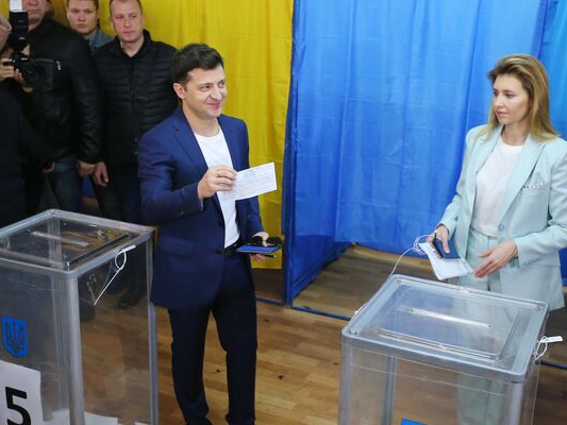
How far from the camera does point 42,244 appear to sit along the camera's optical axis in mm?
2418

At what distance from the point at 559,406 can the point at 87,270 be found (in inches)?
84.5

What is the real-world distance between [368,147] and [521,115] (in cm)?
117

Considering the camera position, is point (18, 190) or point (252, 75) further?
point (252, 75)

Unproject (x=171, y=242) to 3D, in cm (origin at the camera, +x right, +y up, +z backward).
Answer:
(-37, -10, -249)

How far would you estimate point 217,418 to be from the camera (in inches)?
121

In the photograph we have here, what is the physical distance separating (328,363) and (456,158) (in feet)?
3.72

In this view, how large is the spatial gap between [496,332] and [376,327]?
0.31m

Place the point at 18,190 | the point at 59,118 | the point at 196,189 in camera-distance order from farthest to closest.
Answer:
the point at 59,118
the point at 18,190
the point at 196,189

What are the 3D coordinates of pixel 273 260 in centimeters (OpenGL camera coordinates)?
(-5, -27, -411)

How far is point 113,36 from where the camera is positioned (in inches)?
162

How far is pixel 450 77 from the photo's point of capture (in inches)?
130

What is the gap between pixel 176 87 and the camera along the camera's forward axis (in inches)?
95.9

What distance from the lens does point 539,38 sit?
3.07m

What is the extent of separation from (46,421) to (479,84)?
2.21 meters

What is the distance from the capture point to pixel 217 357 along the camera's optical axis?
11.7 ft

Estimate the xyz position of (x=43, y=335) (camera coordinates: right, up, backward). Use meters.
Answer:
(-0.75, -0.38, -2.32)

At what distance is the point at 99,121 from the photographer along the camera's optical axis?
370 cm

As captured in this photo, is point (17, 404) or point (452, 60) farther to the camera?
point (452, 60)

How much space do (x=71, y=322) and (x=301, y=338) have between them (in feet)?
5.66

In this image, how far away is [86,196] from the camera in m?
5.35

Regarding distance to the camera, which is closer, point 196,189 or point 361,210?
point 196,189

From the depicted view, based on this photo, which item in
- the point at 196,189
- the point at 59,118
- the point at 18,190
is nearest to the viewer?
the point at 196,189
